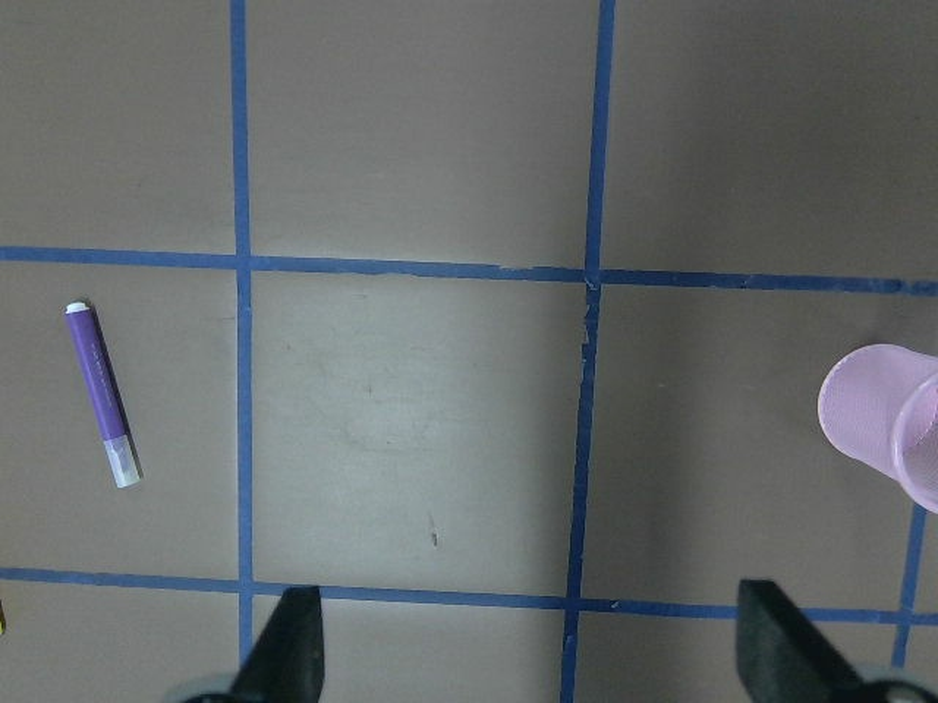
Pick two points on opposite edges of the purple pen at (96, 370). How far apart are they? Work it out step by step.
Real size: about 13.4 cm
Edges: (76, 301), (130, 484)
Apparent size = sqrt((130 - 76)^2 + (484 - 301)^2) = 191 px
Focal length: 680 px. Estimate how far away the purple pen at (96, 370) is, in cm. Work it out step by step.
Distance from the camera = focal length * real size / apparent size = 680 * 13.4 / 191 = 47.7 cm
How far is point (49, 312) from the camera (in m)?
0.48
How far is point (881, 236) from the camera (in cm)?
45.3
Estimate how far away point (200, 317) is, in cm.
47.6
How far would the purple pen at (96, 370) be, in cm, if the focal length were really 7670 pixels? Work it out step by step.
Distance from the camera = focal length * real size / apparent size = 7670 * 13.4 / 191 = 538.1 cm
